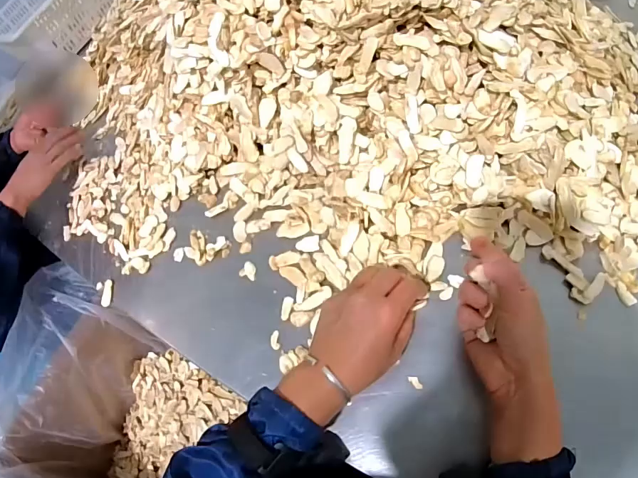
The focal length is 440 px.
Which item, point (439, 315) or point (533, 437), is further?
point (439, 315)

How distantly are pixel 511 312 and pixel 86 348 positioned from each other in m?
0.741

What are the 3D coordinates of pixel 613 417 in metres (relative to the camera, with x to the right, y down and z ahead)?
(0.296, 0.168, 0.335)

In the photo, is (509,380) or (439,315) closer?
(509,380)

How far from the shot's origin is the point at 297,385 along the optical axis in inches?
14.16

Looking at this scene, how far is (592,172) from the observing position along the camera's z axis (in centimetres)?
39.9

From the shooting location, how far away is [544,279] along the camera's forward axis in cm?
42.6

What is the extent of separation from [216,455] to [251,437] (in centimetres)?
3.5

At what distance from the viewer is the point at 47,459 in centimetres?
66.8

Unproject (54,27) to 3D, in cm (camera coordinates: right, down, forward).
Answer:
(-68.7, -58.4, 89.8)

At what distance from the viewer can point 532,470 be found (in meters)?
0.280

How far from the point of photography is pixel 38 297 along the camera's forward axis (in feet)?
2.418

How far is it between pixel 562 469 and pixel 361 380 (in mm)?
192

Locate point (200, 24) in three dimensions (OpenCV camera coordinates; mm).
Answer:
(-148, -275, 488)

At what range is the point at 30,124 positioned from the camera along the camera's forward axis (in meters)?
0.768

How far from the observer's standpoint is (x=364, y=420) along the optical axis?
1.336ft

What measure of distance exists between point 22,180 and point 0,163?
0.805ft

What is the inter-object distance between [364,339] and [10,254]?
628 mm

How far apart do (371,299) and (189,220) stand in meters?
0.310

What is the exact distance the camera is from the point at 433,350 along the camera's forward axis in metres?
0.424
